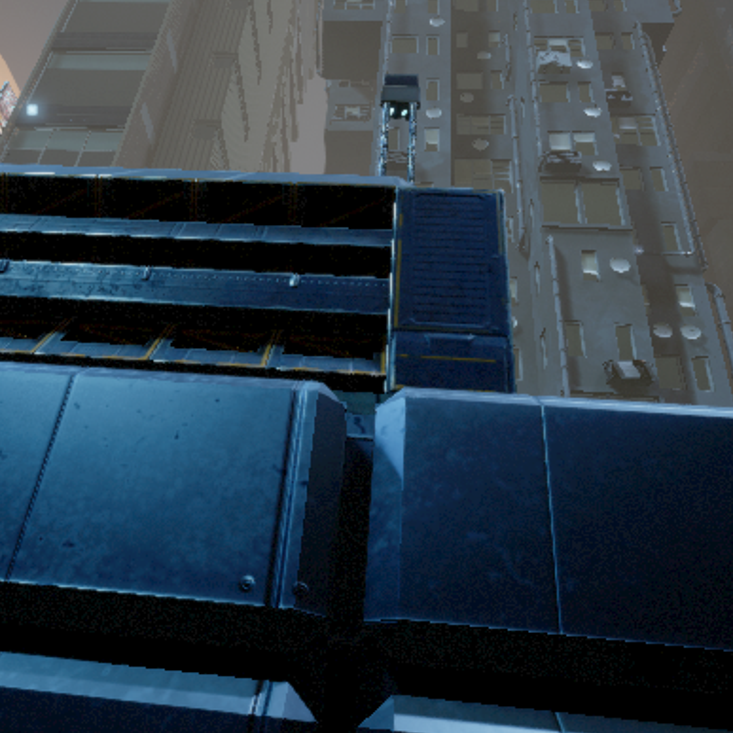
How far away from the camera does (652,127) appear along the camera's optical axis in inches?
1090

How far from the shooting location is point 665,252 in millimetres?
23239

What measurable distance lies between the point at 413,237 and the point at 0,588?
2.17m

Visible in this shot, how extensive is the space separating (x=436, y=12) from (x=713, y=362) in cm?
1961

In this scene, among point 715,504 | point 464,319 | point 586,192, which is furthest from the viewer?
point 586,192

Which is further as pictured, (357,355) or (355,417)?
(357,355)

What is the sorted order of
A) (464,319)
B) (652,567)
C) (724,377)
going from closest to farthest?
(652,567), (464,319), (724,377)

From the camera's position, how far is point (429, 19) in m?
28.9

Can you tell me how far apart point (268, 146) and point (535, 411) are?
50.1m

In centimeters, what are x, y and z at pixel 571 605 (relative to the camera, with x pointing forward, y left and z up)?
(160, -53, -63)

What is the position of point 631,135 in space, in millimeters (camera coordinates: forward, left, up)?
(27466, -10797, 9373)

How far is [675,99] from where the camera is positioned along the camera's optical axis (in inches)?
2222

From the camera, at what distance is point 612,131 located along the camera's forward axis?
27.5m

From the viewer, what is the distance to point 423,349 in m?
2.55

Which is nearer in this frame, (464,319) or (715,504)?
(715,504)

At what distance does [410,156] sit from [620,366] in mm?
13638

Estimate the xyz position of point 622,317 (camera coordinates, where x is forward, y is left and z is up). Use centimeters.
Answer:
(2017, -791, 142)

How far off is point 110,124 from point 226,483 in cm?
3187

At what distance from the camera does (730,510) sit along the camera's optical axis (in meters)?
1.76

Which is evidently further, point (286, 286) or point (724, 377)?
point (724, 377)

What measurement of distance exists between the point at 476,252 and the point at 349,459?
1170 mm

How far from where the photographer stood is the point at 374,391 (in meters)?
2.57

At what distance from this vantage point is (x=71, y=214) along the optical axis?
3.15 m
